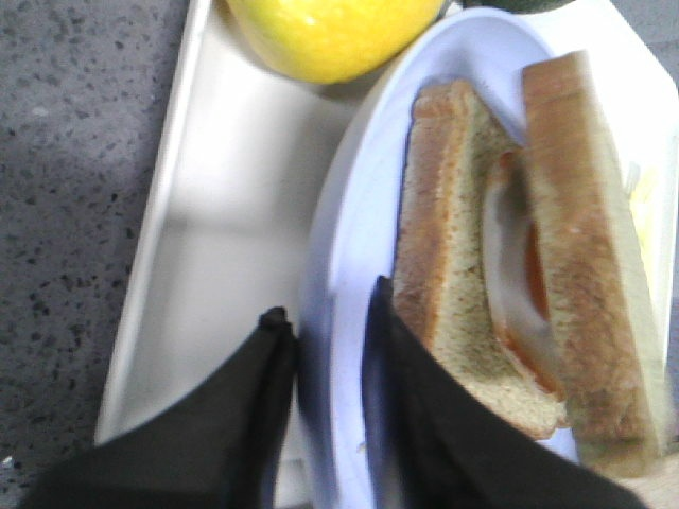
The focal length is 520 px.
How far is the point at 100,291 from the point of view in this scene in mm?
136

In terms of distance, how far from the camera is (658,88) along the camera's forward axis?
1.324 ft

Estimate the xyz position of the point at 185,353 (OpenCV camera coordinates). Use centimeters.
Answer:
(-4.5, 3.5, 15.1)

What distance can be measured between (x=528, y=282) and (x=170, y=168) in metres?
0.112

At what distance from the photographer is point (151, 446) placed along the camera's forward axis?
0.065m

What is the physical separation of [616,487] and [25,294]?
0.125m

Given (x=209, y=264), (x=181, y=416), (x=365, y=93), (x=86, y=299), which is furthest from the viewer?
(x=365, y=93)

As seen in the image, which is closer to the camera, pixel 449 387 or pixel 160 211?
pixel 449 387

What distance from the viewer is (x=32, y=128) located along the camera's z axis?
0.414 feet

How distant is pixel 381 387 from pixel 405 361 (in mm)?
12

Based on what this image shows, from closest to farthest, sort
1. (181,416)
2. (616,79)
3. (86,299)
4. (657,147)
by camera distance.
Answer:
(181,416), (86,299), (616,79), (657,147)

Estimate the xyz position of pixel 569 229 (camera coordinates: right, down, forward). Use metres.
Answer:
(0.062, 0.000, 0.142)

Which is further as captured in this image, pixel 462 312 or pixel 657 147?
pixel 657 147

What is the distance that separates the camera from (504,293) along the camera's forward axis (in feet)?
0.539

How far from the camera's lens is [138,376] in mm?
140

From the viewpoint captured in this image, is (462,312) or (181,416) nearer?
(181,416)

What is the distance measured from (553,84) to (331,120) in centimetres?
7.4

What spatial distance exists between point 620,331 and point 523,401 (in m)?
0.059

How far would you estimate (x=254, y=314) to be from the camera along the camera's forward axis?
0.167 meters

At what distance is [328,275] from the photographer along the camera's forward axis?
114mm

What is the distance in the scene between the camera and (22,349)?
0.124 meters

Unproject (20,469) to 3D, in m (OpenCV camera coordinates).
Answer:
(-0.075, 0.056, 0.123)

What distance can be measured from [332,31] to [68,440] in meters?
0.122
